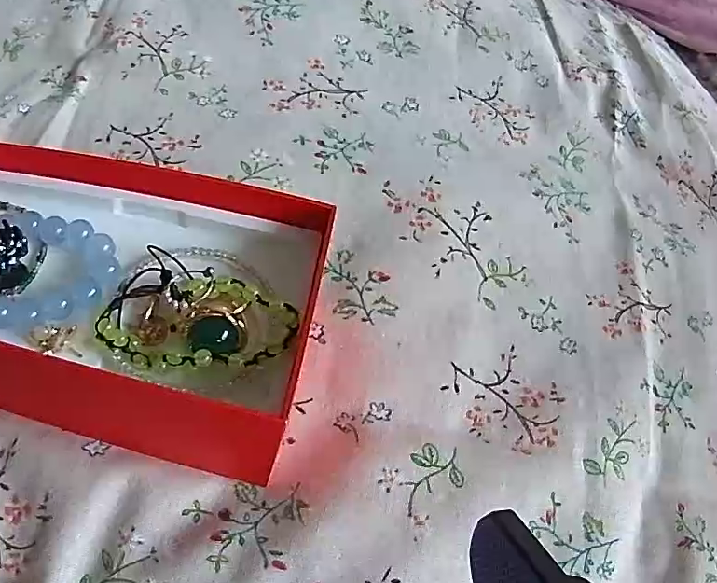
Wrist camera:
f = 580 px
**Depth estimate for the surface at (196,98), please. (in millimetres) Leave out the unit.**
315

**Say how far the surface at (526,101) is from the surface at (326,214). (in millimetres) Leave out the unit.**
216

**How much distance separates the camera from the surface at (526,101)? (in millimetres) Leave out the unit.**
361

